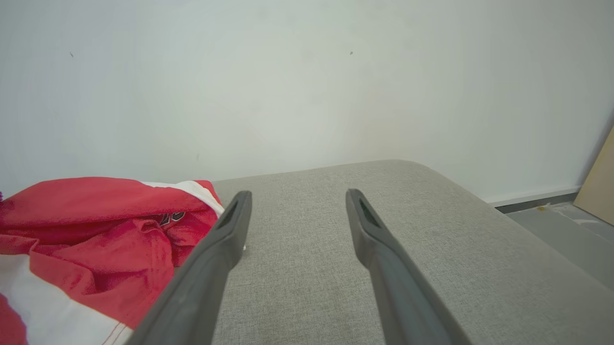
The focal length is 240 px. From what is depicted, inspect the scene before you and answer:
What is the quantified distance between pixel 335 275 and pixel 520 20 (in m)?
0.762

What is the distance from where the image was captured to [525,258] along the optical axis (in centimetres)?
23.4

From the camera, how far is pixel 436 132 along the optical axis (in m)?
0.625

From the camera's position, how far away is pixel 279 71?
51.3 centimetres

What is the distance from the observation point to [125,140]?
1.714ft

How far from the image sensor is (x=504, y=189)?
0.746 meters

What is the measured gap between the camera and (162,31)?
1.484ft

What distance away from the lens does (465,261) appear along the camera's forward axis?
0.777 feet

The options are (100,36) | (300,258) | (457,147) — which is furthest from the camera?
(457,147)

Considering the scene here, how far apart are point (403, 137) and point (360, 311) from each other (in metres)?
0.529

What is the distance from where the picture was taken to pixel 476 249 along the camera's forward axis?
0.819 ft

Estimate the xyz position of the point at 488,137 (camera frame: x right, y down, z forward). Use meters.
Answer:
(0.514, -0.149, 0.654)

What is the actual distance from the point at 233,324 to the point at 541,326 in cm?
24.3

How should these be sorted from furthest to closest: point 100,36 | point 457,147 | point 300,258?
point 457,147 → point 100,36 → point 300,258

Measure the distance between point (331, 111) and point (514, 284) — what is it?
1.538 feet

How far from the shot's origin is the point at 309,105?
1.807 ft

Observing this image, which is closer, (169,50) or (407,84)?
(169,50)

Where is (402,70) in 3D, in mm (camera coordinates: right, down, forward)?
(223, -280, 547)

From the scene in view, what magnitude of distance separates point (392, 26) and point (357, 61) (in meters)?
0.103

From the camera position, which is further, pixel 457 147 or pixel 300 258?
pixel 457 147

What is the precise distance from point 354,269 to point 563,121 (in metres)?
0.897

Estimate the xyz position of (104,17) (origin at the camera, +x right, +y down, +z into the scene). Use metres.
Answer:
(-0.387, -0.329, 0.428)

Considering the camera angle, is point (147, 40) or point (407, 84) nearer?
point (147, 40)
